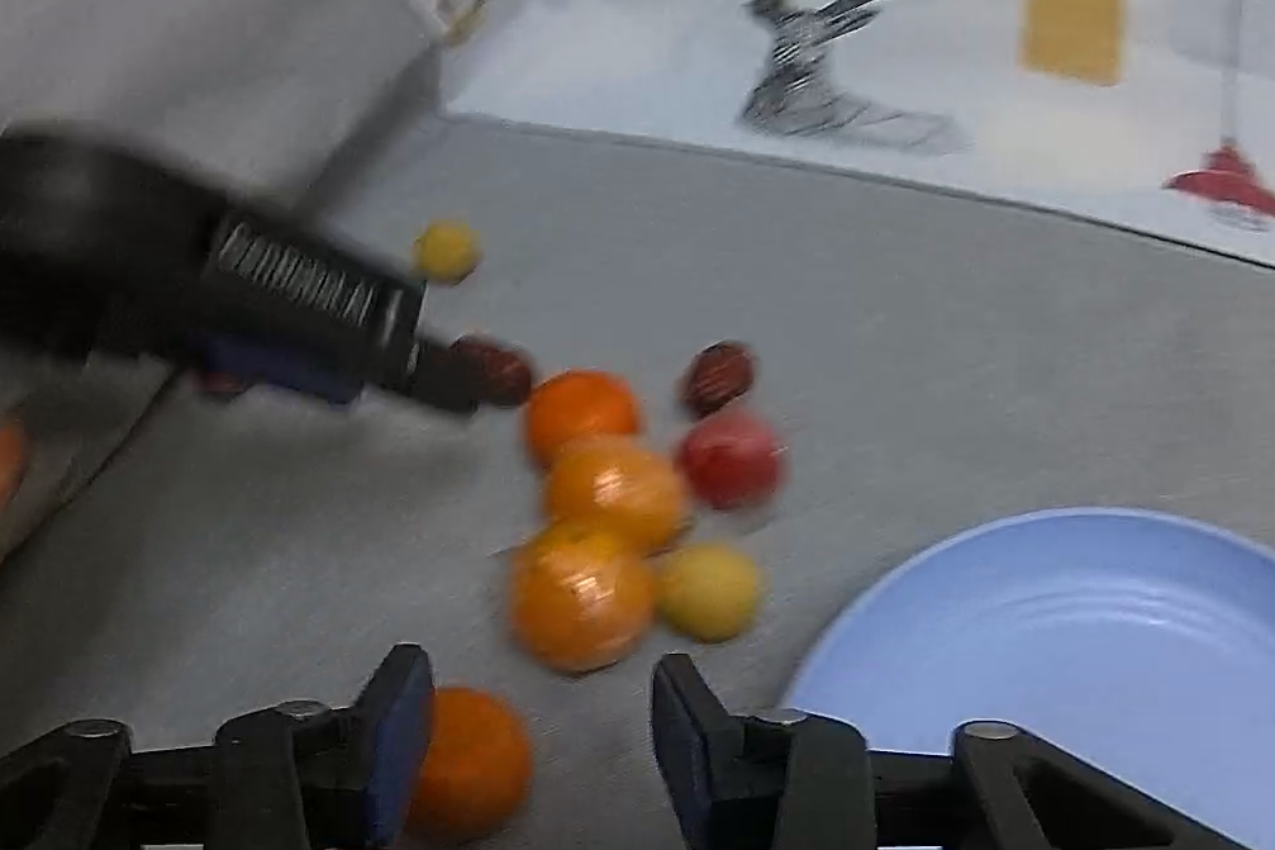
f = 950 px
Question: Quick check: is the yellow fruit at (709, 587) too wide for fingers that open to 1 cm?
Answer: Yes

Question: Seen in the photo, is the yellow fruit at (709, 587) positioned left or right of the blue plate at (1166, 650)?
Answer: Left

